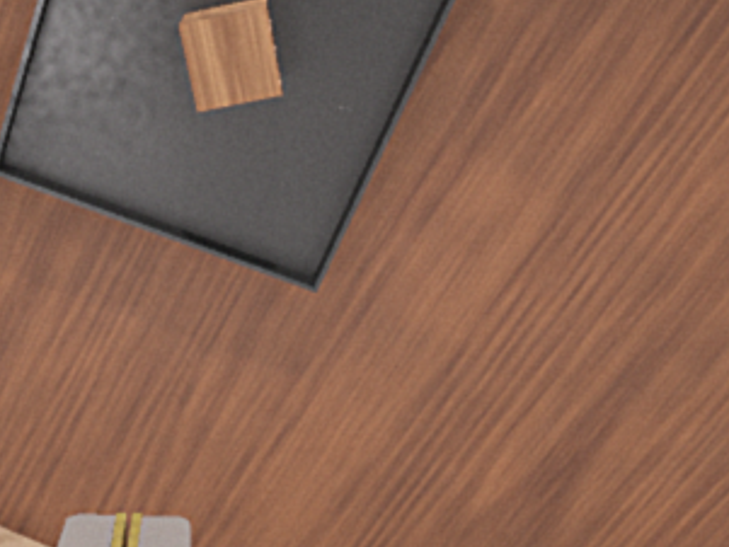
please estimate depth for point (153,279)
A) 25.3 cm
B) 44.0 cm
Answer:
B)
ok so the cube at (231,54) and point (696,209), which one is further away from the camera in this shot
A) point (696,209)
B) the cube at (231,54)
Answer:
A)
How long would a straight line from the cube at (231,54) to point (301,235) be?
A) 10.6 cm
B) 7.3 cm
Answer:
A)
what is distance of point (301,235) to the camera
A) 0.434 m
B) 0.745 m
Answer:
A)
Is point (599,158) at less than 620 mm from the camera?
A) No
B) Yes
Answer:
B)
